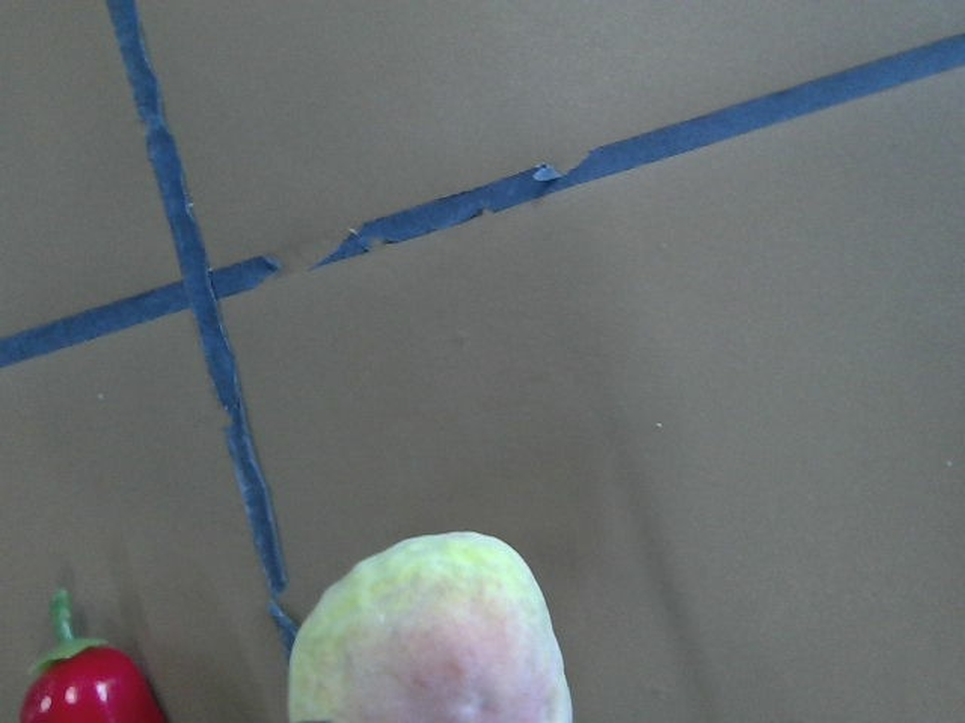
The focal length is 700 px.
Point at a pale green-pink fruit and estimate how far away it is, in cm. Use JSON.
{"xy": [433, 633], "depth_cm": 16.2}
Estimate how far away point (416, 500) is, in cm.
22.9
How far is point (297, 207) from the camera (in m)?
0.238
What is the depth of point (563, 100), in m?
0.233
